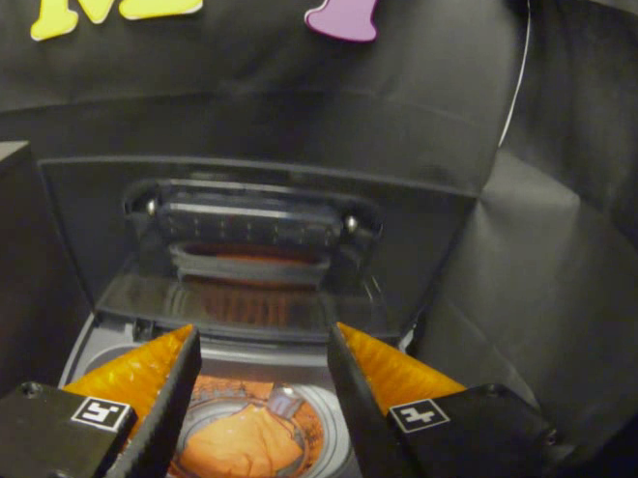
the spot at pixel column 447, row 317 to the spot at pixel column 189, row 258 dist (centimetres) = 59.7
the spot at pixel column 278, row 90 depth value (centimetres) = 50.6
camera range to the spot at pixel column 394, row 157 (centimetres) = 60.5
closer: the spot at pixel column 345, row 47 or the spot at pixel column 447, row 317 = spot at pixel column 345, row 47
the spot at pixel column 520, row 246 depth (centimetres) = 49.2
